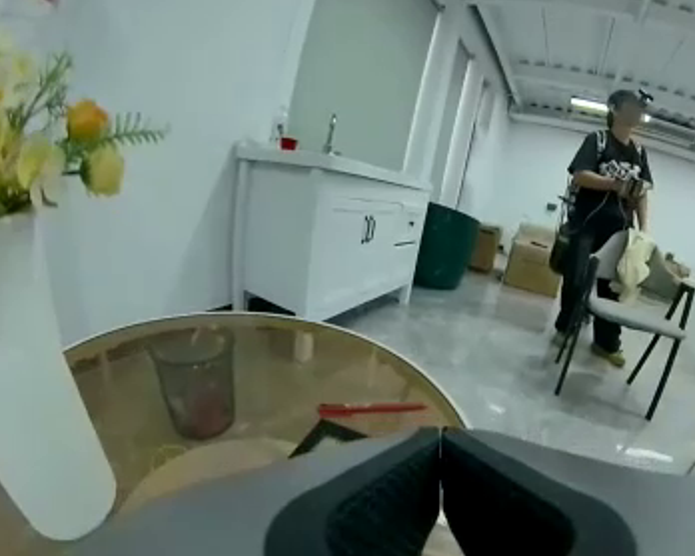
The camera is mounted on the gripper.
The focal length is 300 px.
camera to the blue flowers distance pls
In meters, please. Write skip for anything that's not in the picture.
skip
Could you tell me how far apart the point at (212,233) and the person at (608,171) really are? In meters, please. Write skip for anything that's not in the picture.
distance from the point at (212,233) to the person at (608,171) is roughly 1.99 m
